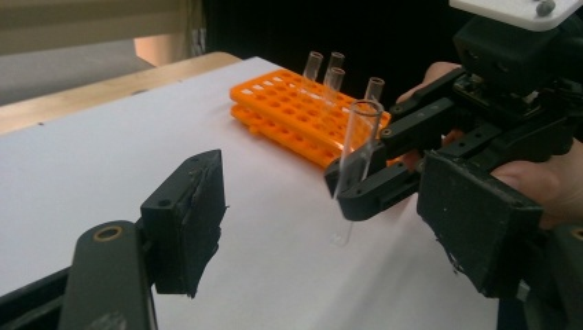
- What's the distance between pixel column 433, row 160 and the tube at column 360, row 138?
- approx. 6.6 cm
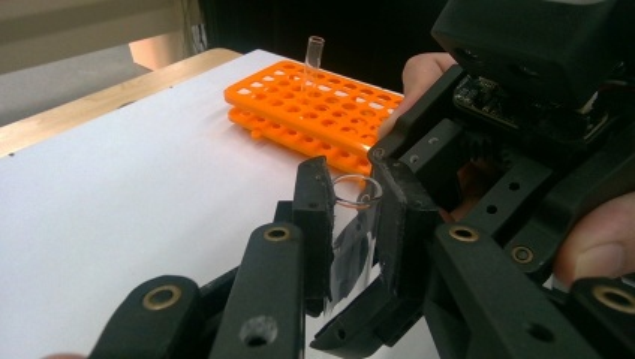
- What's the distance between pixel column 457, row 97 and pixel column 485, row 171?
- approx. 3.6 cm
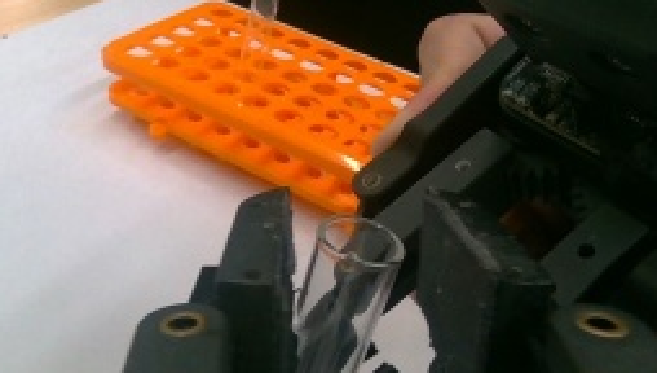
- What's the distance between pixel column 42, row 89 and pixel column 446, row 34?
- approx. 32.8 cm
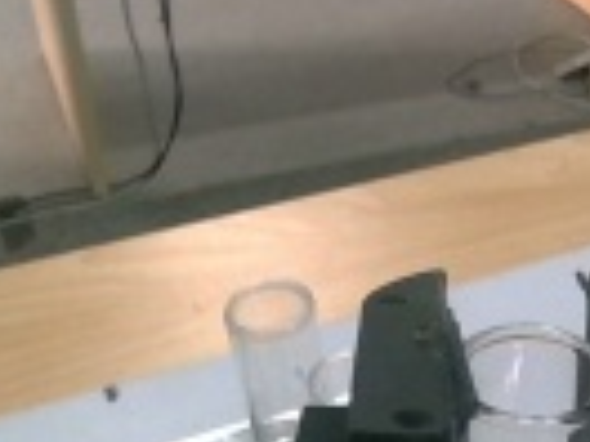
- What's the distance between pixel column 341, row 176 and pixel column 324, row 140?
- approx. 12.0 cm
